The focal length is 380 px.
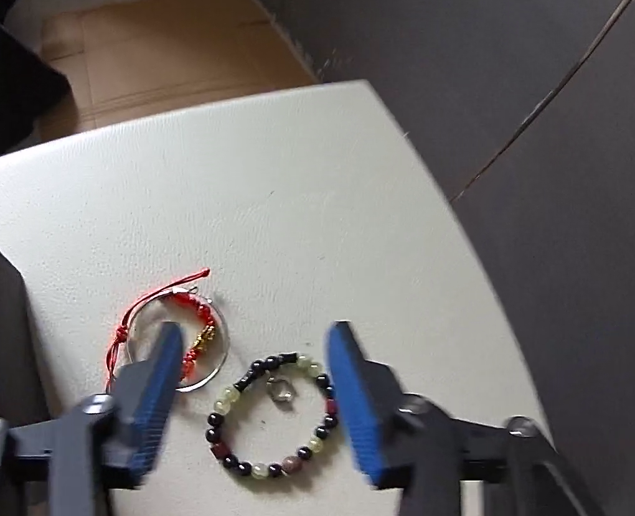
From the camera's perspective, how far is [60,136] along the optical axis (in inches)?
25.51

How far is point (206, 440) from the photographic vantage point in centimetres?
16.1

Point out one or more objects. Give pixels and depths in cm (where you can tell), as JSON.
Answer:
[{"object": "red cord bracelet", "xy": [188, 335]}, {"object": "white table", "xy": [250, 185], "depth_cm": 22.0}]

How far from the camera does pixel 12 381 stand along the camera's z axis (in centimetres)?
10.9

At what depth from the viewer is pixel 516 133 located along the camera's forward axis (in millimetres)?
516

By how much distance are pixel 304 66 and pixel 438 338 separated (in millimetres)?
910

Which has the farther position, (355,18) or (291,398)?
(355,18)

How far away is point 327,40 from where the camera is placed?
0.82 metres

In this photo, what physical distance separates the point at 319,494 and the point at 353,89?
10.72 inches

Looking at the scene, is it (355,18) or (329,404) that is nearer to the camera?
(329,404)

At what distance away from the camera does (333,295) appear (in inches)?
8.22

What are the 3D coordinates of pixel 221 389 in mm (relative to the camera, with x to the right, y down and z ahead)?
(-44, 64, 173)

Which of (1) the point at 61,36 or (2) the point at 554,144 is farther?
(1) the point at 61,36

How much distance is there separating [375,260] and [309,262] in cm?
4.0

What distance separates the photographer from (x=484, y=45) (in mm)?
496

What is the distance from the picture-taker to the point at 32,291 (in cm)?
15.7

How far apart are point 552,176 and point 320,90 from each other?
0.41 m

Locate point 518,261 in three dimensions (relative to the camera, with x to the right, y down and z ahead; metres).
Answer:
(0.341, 0.011, 0.584)
